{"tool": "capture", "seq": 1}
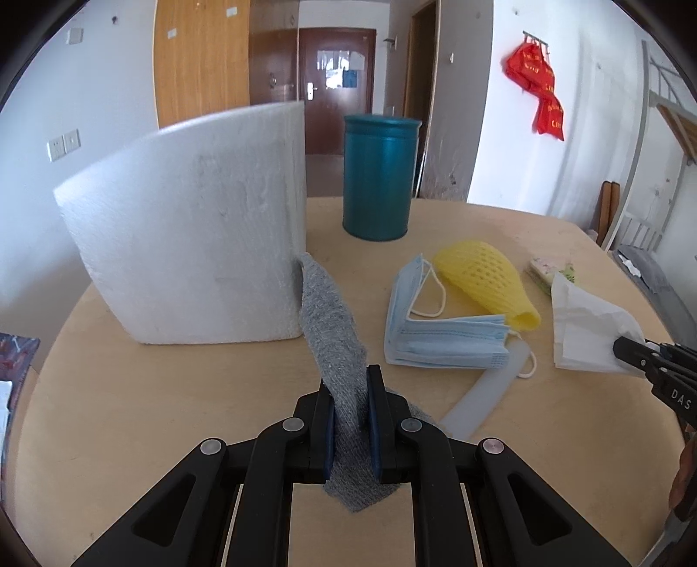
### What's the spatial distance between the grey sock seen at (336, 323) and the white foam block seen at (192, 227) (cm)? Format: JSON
{"result_cm": 9.5}

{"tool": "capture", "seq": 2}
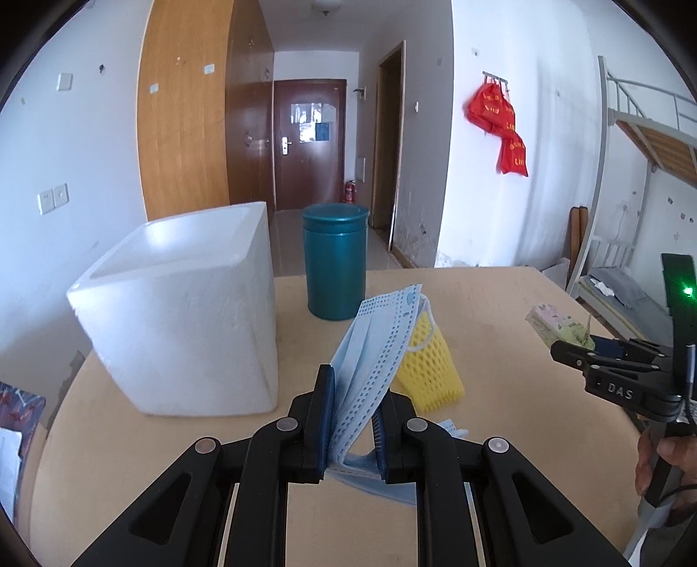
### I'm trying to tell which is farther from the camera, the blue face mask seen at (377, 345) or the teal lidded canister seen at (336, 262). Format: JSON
{"result": "teal lidded canister"}

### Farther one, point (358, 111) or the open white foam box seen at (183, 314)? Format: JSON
{"result": "point (358, 111)"}

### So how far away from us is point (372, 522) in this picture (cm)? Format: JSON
{"result_cm": 15.5}

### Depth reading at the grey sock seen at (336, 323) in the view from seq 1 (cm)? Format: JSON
{"result_cm": 12.1}

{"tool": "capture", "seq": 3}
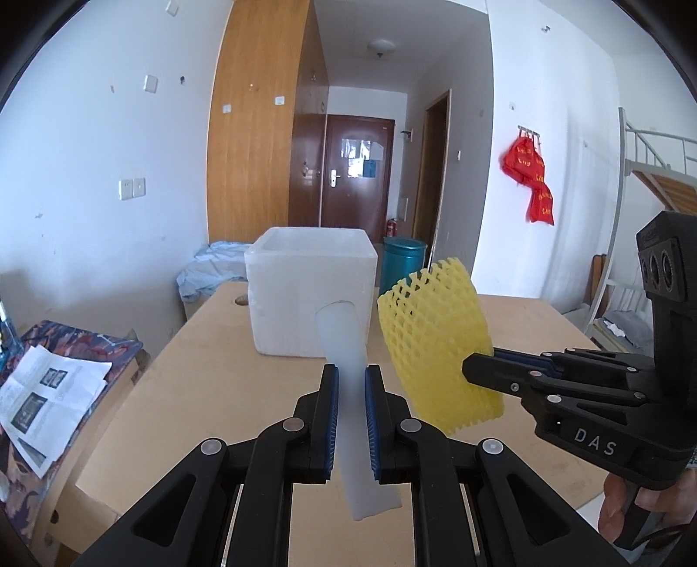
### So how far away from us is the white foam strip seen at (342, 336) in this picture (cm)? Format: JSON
{"result_cm": 13.0}

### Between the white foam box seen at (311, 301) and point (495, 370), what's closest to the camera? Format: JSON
{"result": "point (495, 370)"}

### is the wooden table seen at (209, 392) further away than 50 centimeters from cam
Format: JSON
{"result": false}

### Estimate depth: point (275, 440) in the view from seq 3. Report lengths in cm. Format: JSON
{"result_cm": 6.9}

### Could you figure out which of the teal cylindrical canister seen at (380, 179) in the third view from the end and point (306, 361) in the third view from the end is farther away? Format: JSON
{"result": "teal cylindrical canister seen at (380, 179) in the third view from the end"}

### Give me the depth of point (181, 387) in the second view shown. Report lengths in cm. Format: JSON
{"result_cm": 19.7}

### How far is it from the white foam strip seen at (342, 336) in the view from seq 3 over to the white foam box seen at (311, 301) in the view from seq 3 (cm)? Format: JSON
{"result_cm": 23.1}

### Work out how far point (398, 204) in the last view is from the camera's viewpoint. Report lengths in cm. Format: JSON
{"result_cm": 392.0}

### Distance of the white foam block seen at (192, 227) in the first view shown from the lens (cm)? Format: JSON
{"result_cm": 12.5}

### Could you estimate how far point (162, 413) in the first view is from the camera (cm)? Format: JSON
{"result_cm": 14.9}

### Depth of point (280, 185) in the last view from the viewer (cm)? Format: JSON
{"result_cm": 155.1}

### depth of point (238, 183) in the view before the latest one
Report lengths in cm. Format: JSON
{"result_cm": 155.3}

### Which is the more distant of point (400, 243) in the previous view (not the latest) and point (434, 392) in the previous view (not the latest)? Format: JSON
{"result": "point (400, 243) in the previous view (not the latest)"}

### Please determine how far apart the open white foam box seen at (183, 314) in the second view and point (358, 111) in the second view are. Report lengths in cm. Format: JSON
{"result_cm": 393.1}

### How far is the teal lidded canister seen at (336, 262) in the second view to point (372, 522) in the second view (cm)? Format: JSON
{"result_cm": 28.2}

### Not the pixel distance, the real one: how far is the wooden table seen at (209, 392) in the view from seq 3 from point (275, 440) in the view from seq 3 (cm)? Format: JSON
{"result_cm": 30.0}

